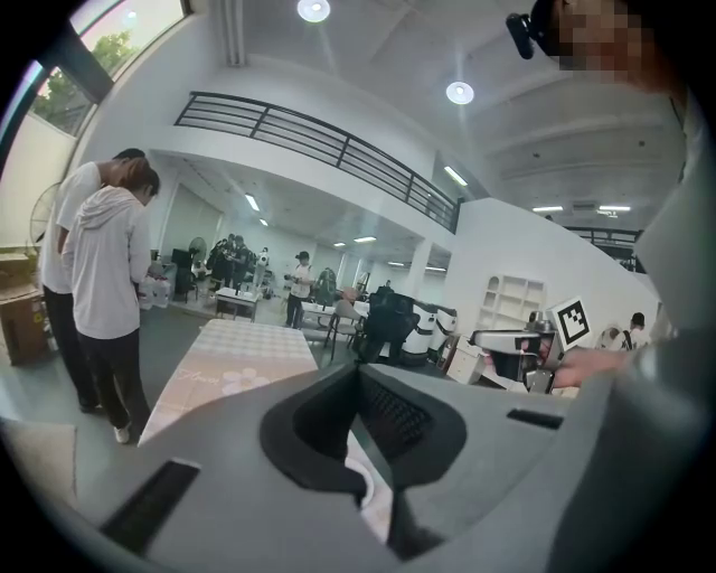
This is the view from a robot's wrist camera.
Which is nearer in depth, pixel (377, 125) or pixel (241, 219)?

Pixel (377, 125)

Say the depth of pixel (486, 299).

247 cm

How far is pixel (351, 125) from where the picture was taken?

255 cm

